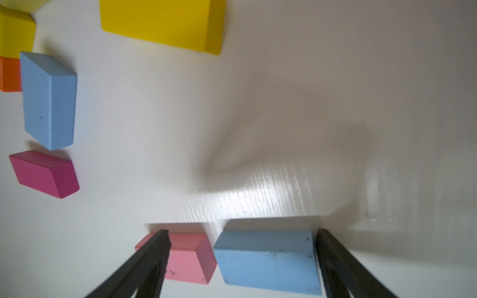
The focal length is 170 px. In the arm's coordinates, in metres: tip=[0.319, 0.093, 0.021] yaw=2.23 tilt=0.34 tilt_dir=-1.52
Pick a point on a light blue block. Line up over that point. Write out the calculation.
Light blue block: pixel (265, 260)
Going straight down, the gripper lands at: (244, 231)
Error right in the picture ≈ 0.015 m
Error up in the picture ≈ -0.007 m
Picture right, in the arm's axes = (cos(yaw), sin(yaw)) = (cos(2.23), sin(2.23)) = (-0.612, 0.790)
Picture up, in the arm's axes = (-sin(yaw), cos(yaw)) = (-0.790, -0.612)
Move = error right × picture right + error up × picture up = 0.015 × (-0.612, 0.790) + (-0.007) × (-0.790, -0.612) = (-0.004, 0.016) m
Target = tip + move = (0.319, 0.093) + (-0.004, 0.016) = (0.315, 0.109) m
Distance to move = √((-0.004)² + 0.016²) = 0.016 m
Lined up already (within 0.02 m)? 0.016 < 0.02, so yes
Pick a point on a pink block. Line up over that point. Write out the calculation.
Pink block: pixel (191, 258)
Going straight down, the gripper lands at: (244, 231)
Error right in the picture ≈ -0.034 m
Error up in the picture ≈ -0.022 m
Picture right, in the arm's axes = (cos(yaw), sin(yaw)) = (cos(2.23), sin(2.23)) = (-0.612, 0.790)
Picture up, in the arm's axes = (-sin(yaw), cos(yaw)) = (-0.790, -0.612)
Move = error right × picture right + error up × picture up = -0.034 × (-0.612, 0.790) + (-0.022) × (-0.790, -0.612) = (0.038, -0.013) m
Target = tip + move = (0.319, 0.093) + (0.038, -0.013) = (0.357, 0.080) m
Distance to move = √(0.038² + (-0.013)²) = 0.040 m
Lined up already (within 0.02 m)? 0.040 ≥ 0.02, so no
